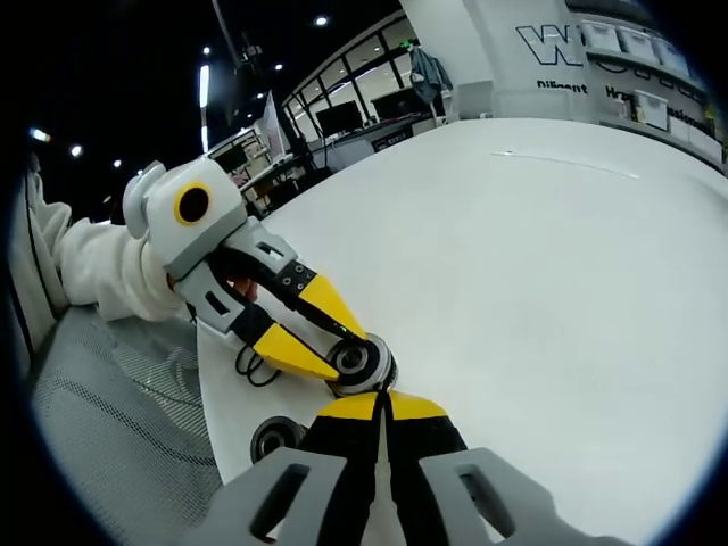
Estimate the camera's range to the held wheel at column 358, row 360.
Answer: 131 mm.
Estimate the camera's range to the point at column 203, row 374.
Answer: 195 mm.
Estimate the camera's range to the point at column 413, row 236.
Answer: 247 mm.
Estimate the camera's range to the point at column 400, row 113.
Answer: 2143 mm.
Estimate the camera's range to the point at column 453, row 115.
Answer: 1940 mm.
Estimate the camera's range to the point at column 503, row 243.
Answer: 187 mm.
